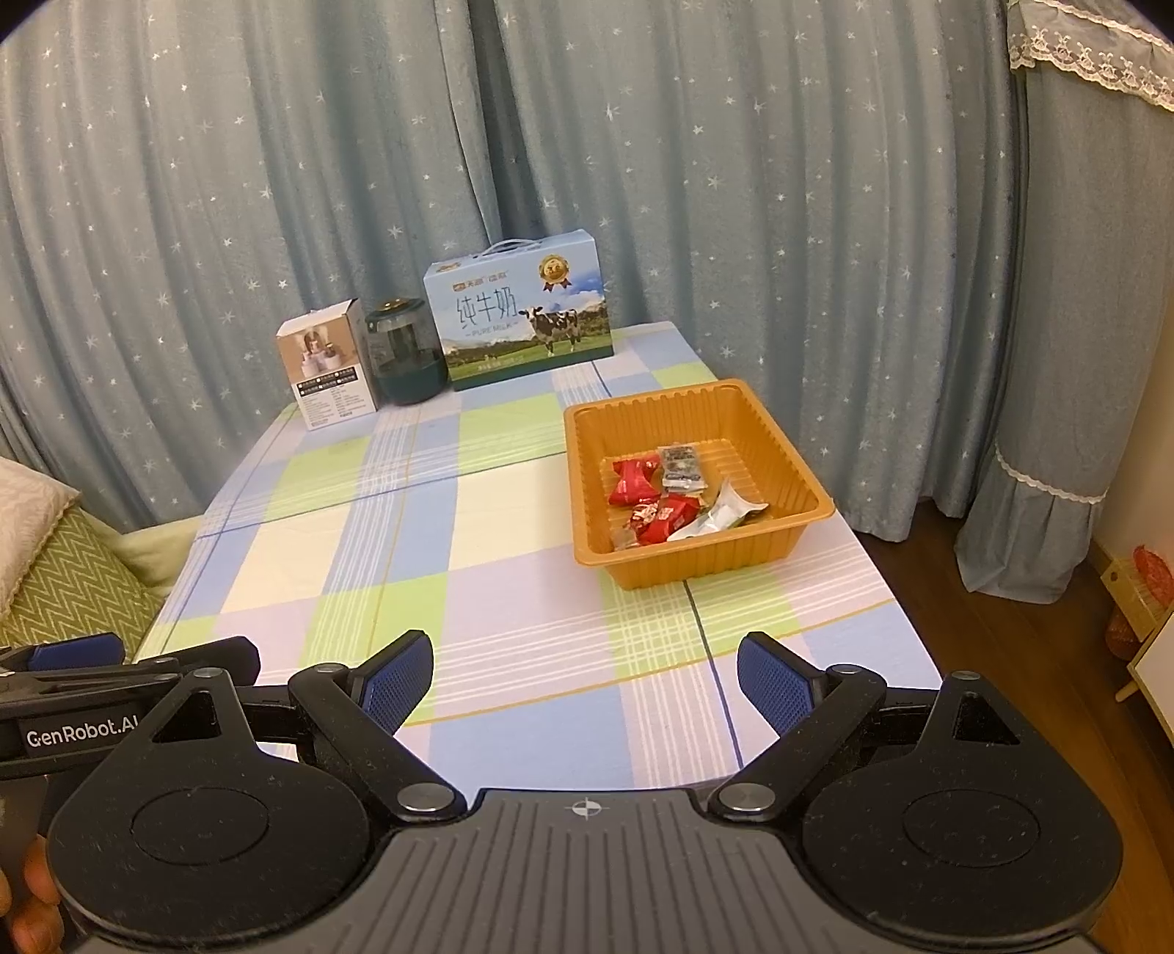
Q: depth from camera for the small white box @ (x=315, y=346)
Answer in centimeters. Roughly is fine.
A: 80
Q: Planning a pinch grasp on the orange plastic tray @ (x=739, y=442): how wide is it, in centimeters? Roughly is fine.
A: 22
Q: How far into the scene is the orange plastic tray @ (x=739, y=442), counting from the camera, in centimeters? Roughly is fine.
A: 61
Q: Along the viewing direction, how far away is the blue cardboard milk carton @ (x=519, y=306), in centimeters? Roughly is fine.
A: 83
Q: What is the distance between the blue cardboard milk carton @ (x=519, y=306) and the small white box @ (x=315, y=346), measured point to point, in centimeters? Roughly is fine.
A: 34
